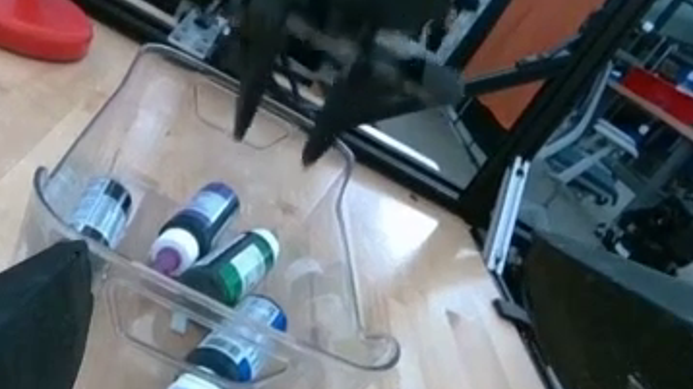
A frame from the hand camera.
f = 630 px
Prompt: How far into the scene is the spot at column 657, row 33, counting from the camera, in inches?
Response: ~167.3 inches

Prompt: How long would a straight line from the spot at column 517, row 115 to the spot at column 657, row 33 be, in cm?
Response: ~392.7 centimeters

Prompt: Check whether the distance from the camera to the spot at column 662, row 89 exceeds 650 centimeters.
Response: no

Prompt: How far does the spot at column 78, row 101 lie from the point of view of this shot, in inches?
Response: ~20.1 inches

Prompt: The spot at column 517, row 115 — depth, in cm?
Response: ~84.8 centimeters

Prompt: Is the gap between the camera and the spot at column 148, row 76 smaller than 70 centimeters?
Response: yes

